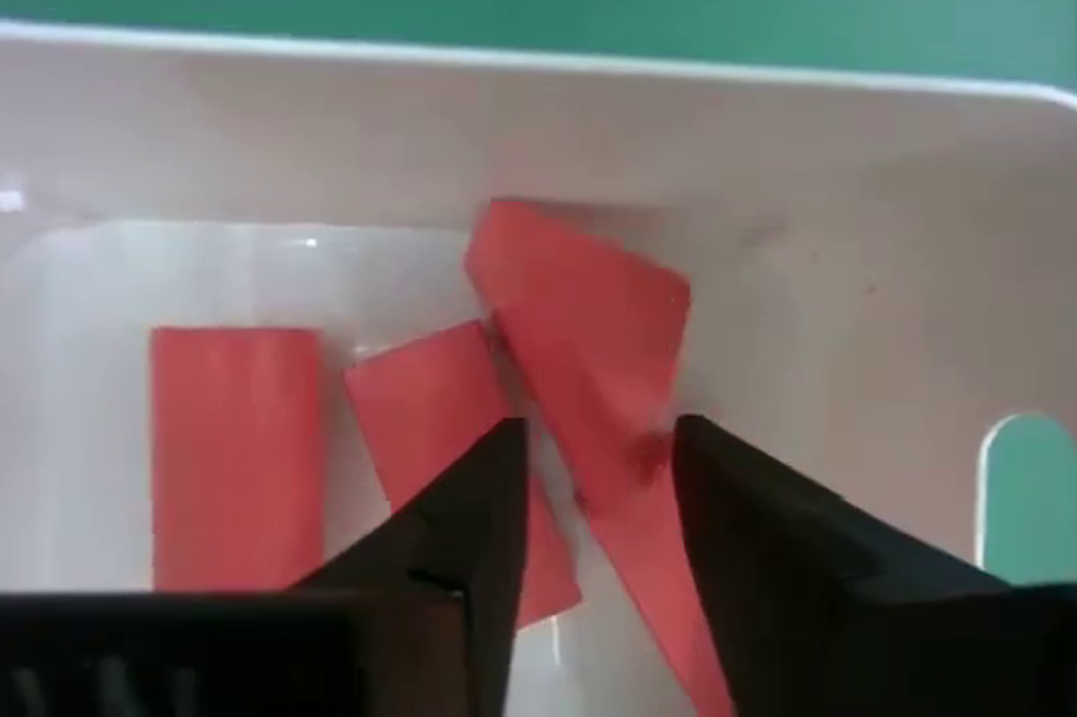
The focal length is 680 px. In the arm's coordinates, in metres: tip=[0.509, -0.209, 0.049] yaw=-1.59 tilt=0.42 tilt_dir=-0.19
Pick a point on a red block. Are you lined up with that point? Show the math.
Red block: at (589, 375)
Going straight down, the gripper lands at: (601, 442)
Error right in the picture ≈ -0.003 m
Error up in the picture ≈ 0.013 m
Picture right, in the arm's axes = (cos(yaw), sin(yaw)) = (cos(-1.59), sin(-1.59)) = (-0.019, -1.000)
Picture up, in the arm's axes = (-sin(yaw), cos(yaw)) = (1.000, -0.019)
Move = error right · picture right + error up · picture up = -0.003 · (-0.019, -1.000) + 0.013 · (1.000, -0.019) = (0.013, 0.003) m
Goal = tip + move = (0.509, -0.209) + (0.013, 0.003) = (0.522, -0.206) m
Length of the move = √(0.013² + 0.003²) = 0.013 m
Lined up (within 0.02 m)? 0.013 < 0.02, so yes
